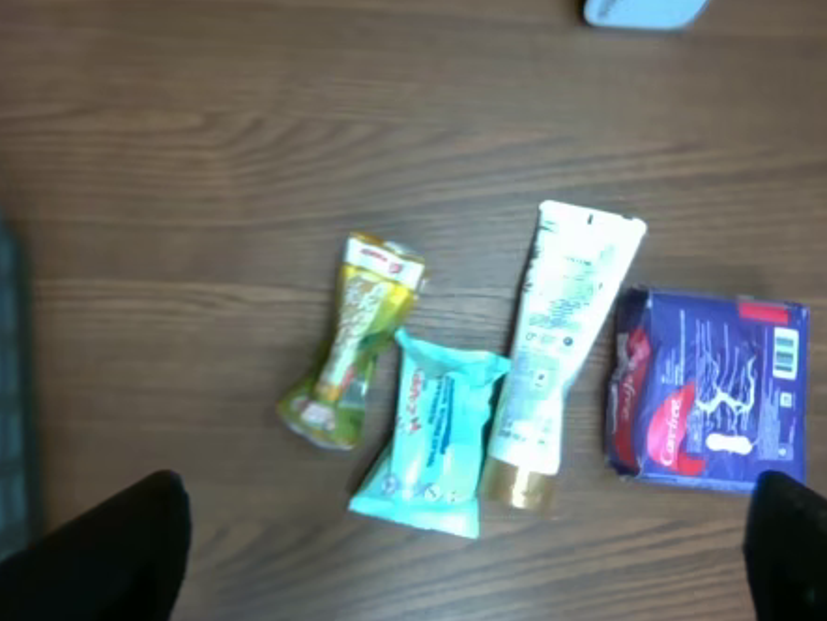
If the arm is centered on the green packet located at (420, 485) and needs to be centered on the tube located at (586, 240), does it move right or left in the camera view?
Right

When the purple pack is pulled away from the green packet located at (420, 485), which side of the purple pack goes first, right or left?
Right

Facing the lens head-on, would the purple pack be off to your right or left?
Left

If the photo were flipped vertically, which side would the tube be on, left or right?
Right

